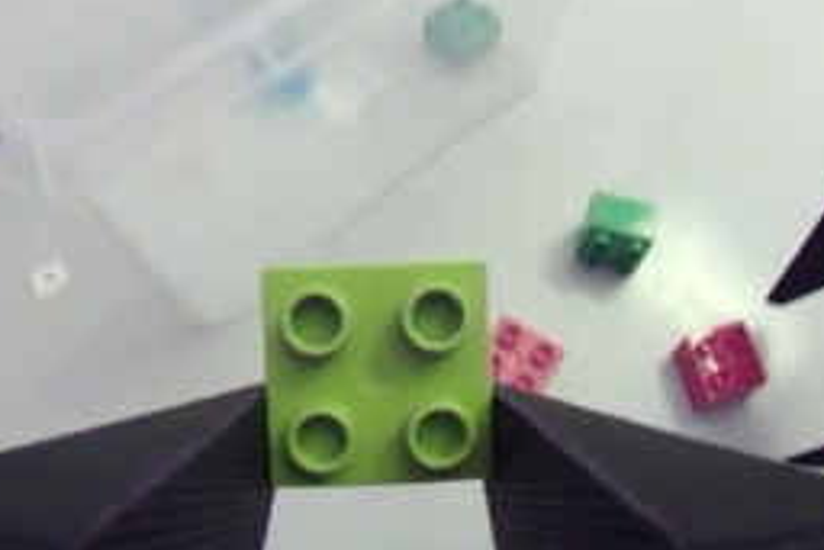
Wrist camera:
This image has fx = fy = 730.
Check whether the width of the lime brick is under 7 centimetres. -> Yes.
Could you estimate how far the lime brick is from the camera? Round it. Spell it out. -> Ten centimetres.
